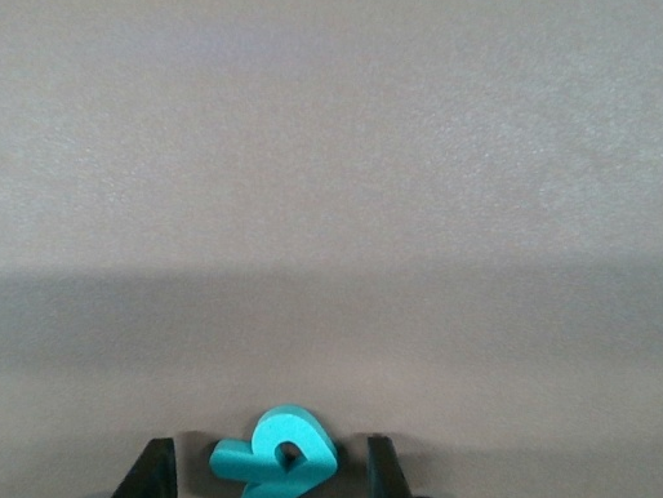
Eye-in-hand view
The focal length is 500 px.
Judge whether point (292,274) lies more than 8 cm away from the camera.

yes

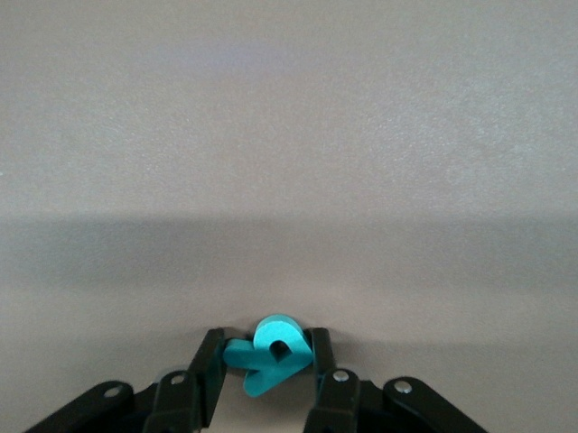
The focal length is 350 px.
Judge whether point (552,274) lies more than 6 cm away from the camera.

yes

